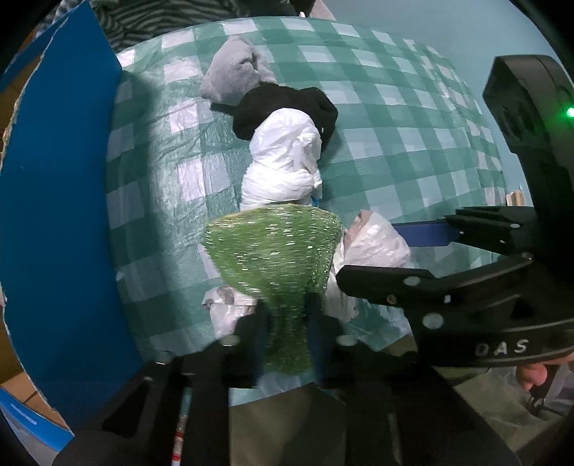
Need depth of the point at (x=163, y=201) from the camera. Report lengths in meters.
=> I'd say 0.144 meters.
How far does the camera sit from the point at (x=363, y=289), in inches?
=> Estimated at 4.2 inches.
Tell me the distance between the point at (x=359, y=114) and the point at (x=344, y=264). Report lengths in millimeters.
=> That's roughly 151 millimeters.
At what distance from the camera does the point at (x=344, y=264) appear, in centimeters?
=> Approximately 12.6 centimeters.
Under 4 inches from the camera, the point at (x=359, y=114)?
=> no
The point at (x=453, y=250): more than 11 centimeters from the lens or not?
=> yes
